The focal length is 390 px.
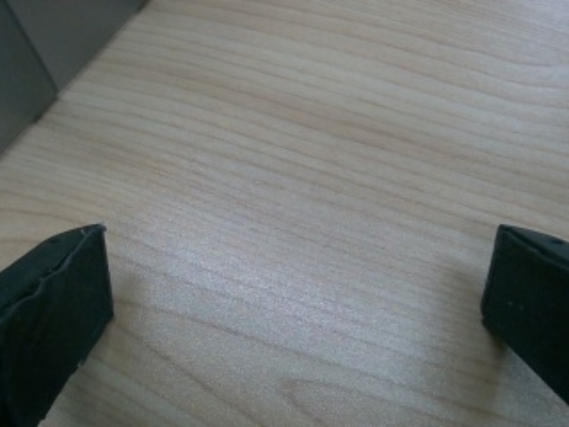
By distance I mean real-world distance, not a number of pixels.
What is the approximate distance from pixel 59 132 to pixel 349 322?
10.3 centimetres

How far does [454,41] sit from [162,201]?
0.119 metres

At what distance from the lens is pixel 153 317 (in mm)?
93

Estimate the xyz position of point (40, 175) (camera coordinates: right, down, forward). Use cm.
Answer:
(-7.2, -1.1, 10.9)

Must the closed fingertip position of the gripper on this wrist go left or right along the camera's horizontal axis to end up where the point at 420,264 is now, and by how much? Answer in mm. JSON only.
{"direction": "right", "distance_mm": 33}

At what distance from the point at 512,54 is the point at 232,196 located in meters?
0.115

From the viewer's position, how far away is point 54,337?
0.061 meters

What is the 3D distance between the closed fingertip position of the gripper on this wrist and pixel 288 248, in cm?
1.0

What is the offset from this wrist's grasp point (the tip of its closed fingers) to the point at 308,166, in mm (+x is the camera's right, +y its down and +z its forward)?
(5, -20, 3)

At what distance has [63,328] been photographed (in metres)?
0.063

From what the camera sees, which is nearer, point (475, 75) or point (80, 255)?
point (80, 255)

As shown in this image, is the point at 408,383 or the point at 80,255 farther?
the point at 408,383

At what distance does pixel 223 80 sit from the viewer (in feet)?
0.427

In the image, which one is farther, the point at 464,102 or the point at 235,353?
the point at 464,102

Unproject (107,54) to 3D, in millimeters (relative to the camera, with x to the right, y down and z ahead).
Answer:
(-63, -56, 133)

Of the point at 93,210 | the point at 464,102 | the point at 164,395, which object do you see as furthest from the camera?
the point at 464,102

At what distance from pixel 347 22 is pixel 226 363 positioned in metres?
0.127

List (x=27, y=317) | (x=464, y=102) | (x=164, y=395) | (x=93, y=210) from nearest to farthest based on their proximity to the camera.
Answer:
(x=27, y=317)
(x=164, y=395)
(x=93, y=210)
(x=464, y=102)

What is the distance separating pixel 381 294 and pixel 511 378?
34 mm

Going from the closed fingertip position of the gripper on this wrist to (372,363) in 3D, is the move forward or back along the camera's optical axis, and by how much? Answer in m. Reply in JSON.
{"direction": "back", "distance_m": 0.022}

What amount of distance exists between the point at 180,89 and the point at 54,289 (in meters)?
0.086

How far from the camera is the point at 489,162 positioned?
120mm

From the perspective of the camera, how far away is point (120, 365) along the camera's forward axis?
0.087 m

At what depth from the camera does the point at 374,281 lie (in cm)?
10.0

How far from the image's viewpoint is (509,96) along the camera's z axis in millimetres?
133

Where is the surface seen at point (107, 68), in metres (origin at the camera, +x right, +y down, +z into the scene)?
(-0.061, -0.050, 0.130)

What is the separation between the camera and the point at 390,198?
0.112 m
